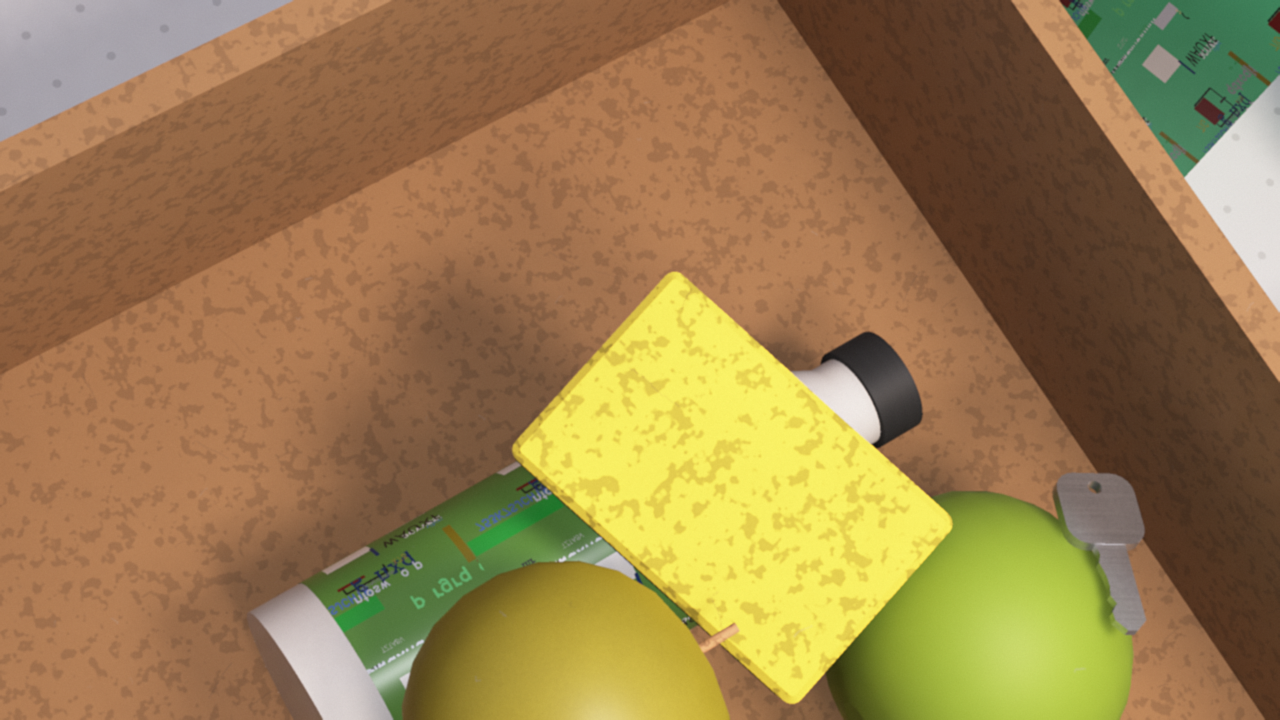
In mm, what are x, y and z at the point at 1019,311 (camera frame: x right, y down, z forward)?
(110, -14, 701)

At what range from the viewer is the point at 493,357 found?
0.69 meters

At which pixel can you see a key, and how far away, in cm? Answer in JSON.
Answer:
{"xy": [1105, 535], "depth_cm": 62.2}

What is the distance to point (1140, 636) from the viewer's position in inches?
27.32

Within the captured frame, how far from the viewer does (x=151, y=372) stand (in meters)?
0.68

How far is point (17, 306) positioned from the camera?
2.072 ft

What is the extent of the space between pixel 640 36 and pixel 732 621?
0.21 m

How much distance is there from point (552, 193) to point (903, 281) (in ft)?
0.35

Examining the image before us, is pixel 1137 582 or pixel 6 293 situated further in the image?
pixel 1137 582

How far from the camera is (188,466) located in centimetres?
66.8

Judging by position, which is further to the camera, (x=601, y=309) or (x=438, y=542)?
(x=601, y=309)

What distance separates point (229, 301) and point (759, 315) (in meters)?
0.15

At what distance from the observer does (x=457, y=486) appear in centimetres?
67.8

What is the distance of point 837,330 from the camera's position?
710 millimetres

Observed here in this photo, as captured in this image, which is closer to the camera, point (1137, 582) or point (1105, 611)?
point (1105, 611)

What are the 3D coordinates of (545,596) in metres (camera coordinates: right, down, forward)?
(-0.021, 0.054, 0.550)

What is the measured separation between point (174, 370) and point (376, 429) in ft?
0.19

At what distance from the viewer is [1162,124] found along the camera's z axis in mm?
706
